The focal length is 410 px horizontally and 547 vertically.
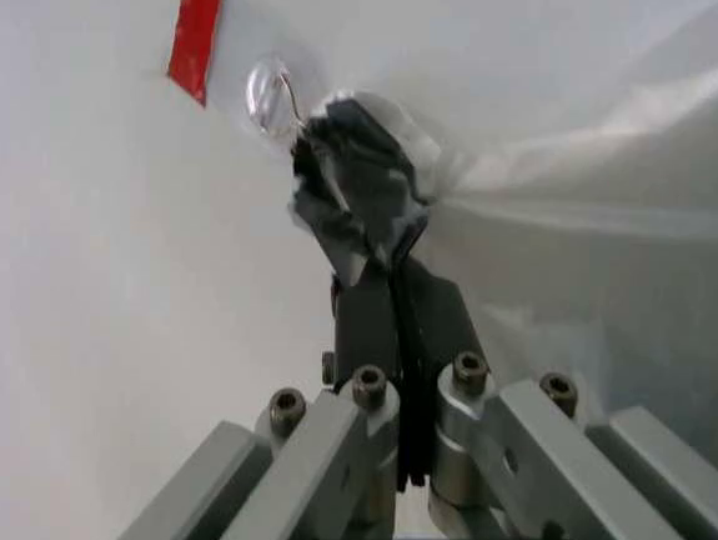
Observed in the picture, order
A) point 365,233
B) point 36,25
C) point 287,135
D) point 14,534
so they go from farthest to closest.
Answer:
point 14,534 → point 36,25 → point 287,135 → point 365,233

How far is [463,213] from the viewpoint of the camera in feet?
0.506

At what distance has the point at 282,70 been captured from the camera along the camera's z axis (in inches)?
6.84

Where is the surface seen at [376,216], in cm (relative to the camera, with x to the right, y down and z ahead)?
(0.5, -1.3, 13.4)

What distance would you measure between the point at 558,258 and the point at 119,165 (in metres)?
0.232

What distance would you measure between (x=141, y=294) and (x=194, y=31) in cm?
13.6

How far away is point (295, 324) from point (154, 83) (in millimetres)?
119

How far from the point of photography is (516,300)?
15.5 cm

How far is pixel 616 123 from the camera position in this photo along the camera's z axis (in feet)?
0.416

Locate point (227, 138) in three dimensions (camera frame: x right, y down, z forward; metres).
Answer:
(-0.065, -0.048, 0.198)

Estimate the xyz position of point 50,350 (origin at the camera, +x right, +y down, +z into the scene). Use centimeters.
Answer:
(-25.6, 5.0, 32.7)

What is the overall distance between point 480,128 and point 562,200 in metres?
0.035

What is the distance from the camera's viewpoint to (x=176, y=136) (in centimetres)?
21.0

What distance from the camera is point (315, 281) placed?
202 mm

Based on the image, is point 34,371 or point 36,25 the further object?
point 34,371

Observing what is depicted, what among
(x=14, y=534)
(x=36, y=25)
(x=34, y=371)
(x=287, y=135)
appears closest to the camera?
(x=287, y=135)

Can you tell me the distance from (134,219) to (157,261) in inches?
0.93

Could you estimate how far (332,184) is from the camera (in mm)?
143

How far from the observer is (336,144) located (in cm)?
14.3

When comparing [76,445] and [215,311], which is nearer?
[215,311]

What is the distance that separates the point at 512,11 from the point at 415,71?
1.42 inches

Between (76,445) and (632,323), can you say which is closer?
(632,323)

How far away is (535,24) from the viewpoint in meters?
0.136
